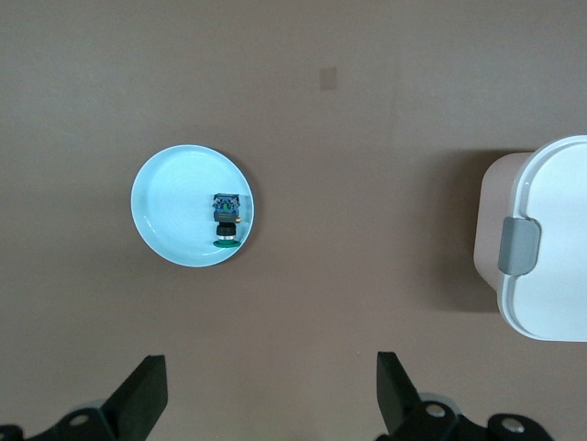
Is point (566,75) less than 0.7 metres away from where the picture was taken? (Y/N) Y
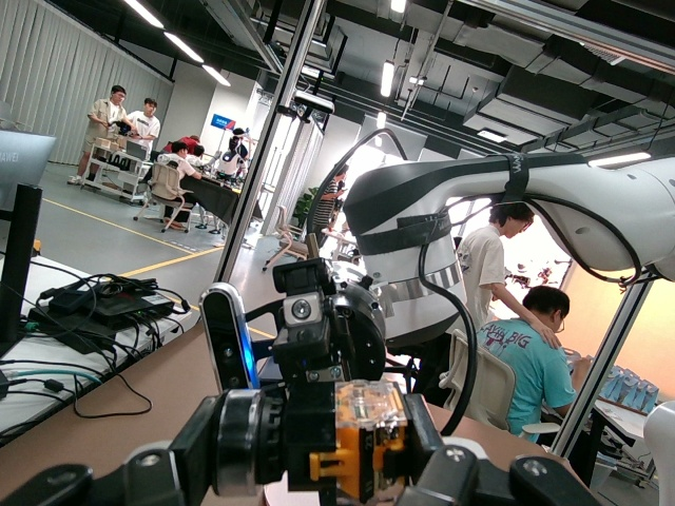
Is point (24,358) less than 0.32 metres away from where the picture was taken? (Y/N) N
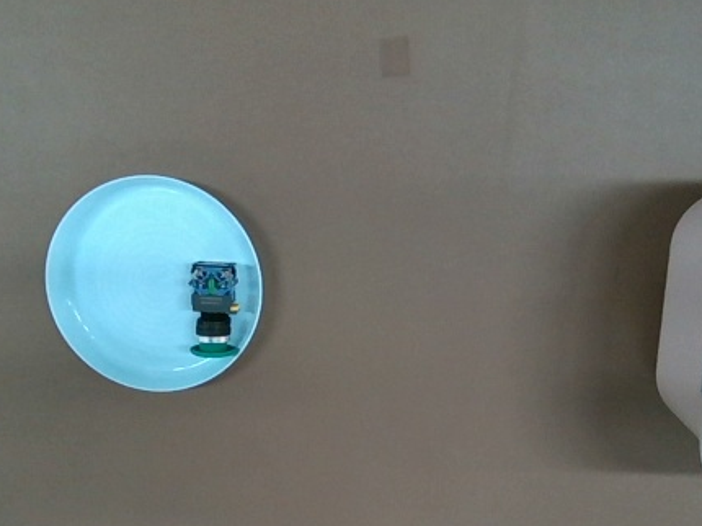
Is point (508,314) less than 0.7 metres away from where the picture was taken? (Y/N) Y
